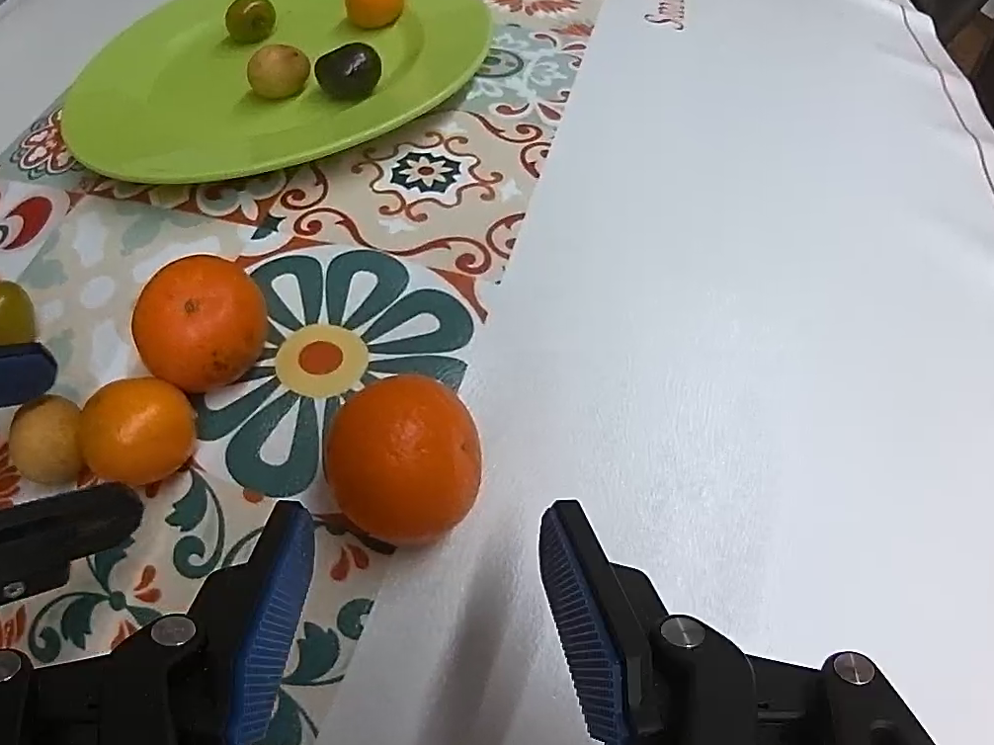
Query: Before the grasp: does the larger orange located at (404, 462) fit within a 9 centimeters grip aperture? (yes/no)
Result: Yes.
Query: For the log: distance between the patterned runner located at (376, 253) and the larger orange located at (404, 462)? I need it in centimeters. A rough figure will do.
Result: The straight-line distance between the patterned runner located at (376, 253) and the larger orange located at (404, 462) is 10 centimeters.
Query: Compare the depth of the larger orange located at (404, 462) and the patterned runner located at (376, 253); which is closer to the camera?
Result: Between the larger orange located at (404, 462) and the patterned runner located at (376, 253), the one that comes first in depth is the larger orange.
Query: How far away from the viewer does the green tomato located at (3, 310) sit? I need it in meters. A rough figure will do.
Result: The range from the camera to the green tomato located at (3, 310) is 0.18 meters.
